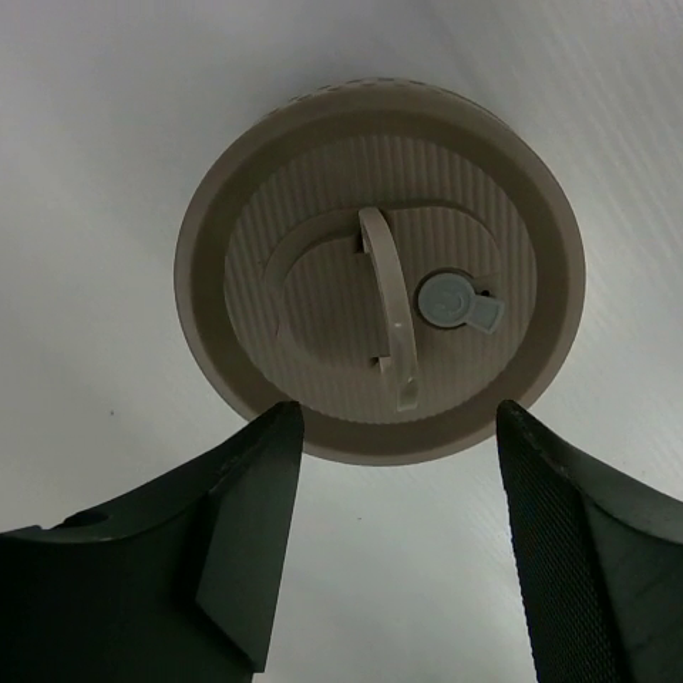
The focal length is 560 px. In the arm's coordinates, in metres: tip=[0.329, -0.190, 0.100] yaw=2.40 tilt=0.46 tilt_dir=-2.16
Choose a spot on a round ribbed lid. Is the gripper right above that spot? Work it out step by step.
Round ribbed lid: pixel (379, 255)
Spot straight below the gripper: (401, 377)
Error right in the picture ≈ -0.004 m
Error up in the picture ≈ 0.043 m
Picture right, in the arm's axes = (cos(yaw), sin(yaw)) = (cos(2.40), sin(2.40)) = (-0.737, 0.675)
Picture up, in the arm's axes = (-sin(yaw), cos(yaw)) = (-0.675, -0.737)
Move = error right * picture right + error up * picture up = -0.004 * (-0.737, 0.675) + 0.043 * (-0.675, -0.737) = (-0.026, -0.034) m
Goal = tip + move = (0.329, -0.190) + (-0.026, -0.034) = (0.303, -0.224) m
Distance to move = sqrt((-0.026)^2 + (-0.034)^2) = 0.043 m
Lined up (within 0.02 m)? 0.043 >= 0.02, so no
